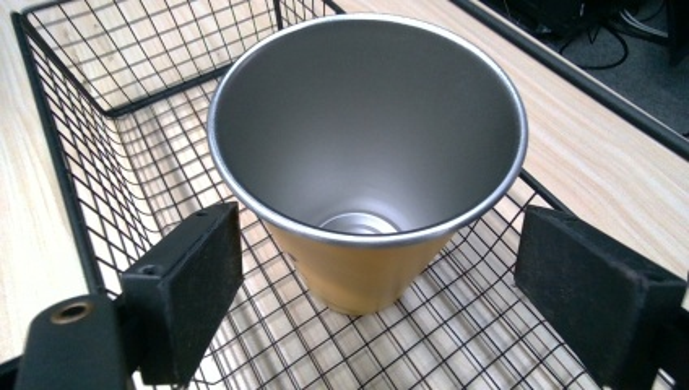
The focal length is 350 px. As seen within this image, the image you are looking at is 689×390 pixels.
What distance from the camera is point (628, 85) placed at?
1273mm

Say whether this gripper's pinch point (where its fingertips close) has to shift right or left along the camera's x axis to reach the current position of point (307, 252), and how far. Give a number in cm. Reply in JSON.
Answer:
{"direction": "left", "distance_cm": 1.8}

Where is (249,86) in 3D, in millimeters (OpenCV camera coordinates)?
(-30, -35, 113)

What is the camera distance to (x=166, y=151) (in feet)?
0.771

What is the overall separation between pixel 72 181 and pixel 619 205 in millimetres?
282

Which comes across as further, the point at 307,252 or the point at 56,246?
the point at 56,246

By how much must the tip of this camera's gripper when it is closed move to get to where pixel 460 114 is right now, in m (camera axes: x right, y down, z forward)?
(0.033, -0.035, 0.013)

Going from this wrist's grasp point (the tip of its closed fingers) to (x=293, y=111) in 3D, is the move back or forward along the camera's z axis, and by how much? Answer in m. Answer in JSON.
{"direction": "forward", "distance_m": 0.026}

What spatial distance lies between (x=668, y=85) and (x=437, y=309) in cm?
163.4

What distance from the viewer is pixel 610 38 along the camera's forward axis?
1403 mm

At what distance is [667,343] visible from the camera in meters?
0.061

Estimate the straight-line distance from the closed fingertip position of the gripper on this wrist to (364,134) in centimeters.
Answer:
5.9

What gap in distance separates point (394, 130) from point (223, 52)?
201mm

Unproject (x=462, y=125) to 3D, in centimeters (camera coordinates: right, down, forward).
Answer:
(4.2, -2.5, 12.7)

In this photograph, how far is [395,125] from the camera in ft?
0.502

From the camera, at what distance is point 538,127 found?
24.7cm

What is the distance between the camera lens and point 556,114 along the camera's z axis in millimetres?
253

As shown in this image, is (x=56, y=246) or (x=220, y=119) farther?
(x=56, y=246)

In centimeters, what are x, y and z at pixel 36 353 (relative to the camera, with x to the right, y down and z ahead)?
(-3.7, 1.9, 4.3)

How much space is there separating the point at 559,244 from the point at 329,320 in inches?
4.95

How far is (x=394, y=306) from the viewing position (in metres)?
0.182

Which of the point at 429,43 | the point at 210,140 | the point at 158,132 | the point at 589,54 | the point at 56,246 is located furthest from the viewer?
the point at 589,54

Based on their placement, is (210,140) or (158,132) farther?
(158,132)

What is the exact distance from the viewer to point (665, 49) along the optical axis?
1.376 metres

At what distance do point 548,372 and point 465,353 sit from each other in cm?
3.9

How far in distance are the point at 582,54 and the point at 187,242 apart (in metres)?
1.690

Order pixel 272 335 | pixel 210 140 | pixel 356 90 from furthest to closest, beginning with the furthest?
pixel 272 335 → pixel 356 90 → pixel 210 140
